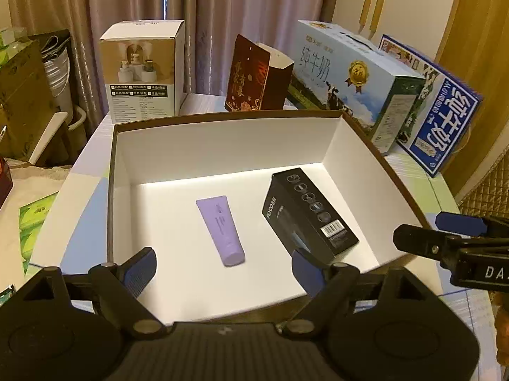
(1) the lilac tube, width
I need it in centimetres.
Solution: 3.4
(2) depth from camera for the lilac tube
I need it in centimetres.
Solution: 36.6
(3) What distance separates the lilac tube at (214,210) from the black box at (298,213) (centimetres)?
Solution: 12.3
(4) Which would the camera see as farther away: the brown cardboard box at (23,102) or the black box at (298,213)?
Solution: brown cardboard box
